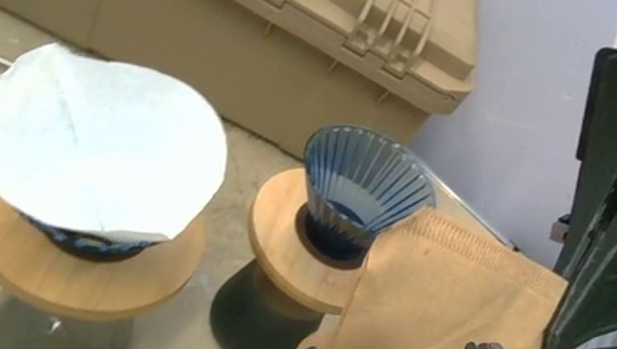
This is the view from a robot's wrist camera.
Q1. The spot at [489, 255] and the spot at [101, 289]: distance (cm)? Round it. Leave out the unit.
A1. 25

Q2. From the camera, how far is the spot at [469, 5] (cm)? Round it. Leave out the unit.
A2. 64

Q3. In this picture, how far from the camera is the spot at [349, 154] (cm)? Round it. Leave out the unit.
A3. 45

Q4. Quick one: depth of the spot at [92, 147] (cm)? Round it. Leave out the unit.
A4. 37

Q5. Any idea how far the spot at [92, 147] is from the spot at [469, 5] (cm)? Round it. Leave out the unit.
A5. 42

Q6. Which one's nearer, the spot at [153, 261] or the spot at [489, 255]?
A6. spot at [489, 255]

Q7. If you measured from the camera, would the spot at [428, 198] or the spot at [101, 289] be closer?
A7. spot at [101, 289]

